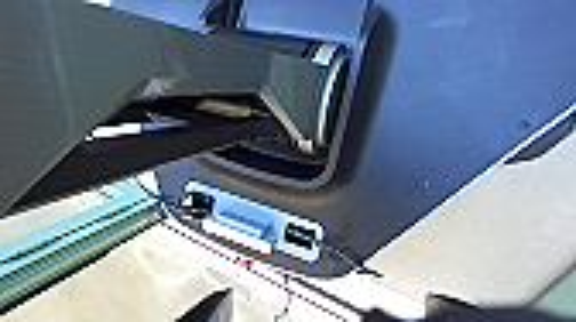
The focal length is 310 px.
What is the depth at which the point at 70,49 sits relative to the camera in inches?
4.06

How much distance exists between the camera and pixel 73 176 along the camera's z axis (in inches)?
5.13

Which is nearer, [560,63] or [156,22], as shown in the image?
[156,22]

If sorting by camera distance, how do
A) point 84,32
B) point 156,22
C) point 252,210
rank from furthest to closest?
point 252,210, point 156,22, point 84,32

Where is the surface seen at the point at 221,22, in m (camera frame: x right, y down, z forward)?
(-0.091, -0.194, 0.431)

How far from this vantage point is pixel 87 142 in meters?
0.138

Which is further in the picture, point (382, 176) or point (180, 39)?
point (382, 176)

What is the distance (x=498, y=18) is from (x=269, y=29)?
27.1cm

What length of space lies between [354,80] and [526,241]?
1.585ft

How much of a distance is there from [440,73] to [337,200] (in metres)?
0.185

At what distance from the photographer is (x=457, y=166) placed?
34.1 cm

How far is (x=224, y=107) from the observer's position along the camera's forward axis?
27.0cm

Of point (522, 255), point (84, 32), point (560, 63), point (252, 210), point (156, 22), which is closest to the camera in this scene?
point (84, 32)

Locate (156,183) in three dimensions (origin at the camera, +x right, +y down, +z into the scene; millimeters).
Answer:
(-218, 37, 517)

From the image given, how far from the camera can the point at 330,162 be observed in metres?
0.361

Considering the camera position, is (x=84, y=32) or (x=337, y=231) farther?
(x=337, y=231)

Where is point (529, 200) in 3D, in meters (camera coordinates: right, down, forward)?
(0.435, 0.071, 0.552)

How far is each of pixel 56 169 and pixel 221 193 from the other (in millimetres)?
339

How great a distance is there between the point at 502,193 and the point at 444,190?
310 mm

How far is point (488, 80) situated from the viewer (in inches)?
12.75

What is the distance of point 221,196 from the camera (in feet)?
1.516

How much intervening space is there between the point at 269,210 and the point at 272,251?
0.193 feet

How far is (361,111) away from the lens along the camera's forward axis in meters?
0.362
